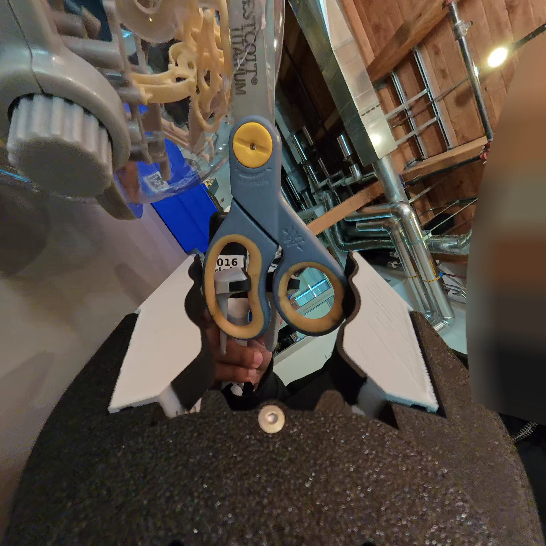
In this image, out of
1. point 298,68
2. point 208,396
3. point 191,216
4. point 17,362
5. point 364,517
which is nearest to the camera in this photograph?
point 364,517

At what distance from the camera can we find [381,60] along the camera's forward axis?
92.98 inches

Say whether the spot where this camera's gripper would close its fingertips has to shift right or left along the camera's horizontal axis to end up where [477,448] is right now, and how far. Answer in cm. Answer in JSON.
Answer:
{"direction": "right", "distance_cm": 4.5}

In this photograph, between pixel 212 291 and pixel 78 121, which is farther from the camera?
pixel 212 291

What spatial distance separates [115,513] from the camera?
0.039 meters

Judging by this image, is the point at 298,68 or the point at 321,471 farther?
the point at 298,68

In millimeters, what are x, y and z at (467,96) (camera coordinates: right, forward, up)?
(1892, 2226, 1718)

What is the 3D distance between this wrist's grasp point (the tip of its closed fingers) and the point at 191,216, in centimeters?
35.6

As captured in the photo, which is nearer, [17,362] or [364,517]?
[364,517]

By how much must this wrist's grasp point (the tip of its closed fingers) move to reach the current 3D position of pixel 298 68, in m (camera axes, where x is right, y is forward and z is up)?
(0.412, 3.555, 3.293)

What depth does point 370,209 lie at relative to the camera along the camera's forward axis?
2.914 m

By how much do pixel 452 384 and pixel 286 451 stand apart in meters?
0.050

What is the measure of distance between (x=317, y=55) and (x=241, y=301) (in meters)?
3.306

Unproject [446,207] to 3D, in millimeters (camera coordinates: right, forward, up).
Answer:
(2280, 3008, 861)

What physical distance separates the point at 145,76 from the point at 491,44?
3.154m

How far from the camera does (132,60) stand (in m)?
0.079

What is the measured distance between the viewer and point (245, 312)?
17.2 cm

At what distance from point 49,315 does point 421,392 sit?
0.162 meters

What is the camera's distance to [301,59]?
3.525 m

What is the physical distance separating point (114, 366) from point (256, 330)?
0.070 m

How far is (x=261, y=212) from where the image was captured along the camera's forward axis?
0.346 ft

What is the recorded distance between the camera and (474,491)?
4.5 cm

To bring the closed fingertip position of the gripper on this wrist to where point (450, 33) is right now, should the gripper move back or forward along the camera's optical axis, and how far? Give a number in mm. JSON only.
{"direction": "forward", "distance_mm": 1929}

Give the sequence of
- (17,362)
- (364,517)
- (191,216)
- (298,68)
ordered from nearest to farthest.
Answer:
1. (364,517)
2. (17,362)
3. (191,216)
4. (298,68)

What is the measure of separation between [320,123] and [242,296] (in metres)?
4.569

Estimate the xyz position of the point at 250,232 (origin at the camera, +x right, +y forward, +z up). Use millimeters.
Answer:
(-11, 110, 20)

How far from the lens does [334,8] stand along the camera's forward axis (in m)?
2.159
